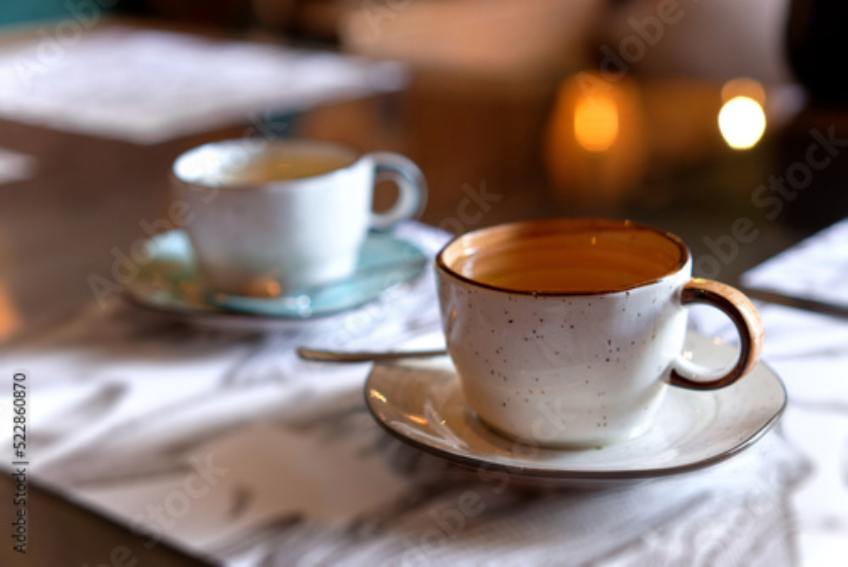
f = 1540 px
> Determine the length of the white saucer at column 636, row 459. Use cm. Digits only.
14.8
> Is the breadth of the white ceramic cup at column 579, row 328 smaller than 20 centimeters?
yep
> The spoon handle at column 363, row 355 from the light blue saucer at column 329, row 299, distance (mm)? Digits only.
95
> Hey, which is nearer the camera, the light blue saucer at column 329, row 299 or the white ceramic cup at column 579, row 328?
white ceramic cup
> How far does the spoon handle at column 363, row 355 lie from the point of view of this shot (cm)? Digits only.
63.7
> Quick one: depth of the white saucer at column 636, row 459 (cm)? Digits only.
55.8
